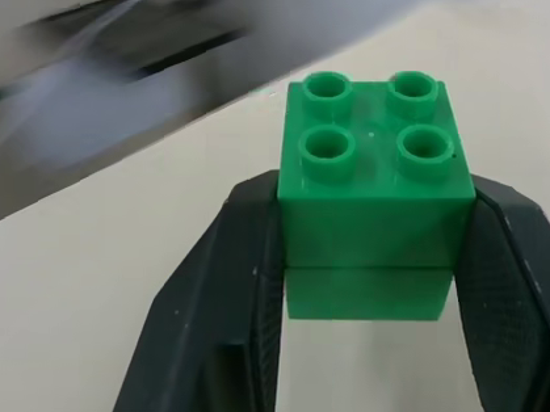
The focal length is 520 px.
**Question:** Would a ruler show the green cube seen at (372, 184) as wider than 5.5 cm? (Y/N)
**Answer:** N

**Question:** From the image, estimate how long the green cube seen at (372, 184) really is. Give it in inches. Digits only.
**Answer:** 1.8

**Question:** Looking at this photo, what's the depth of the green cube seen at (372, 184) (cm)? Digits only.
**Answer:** 8.3

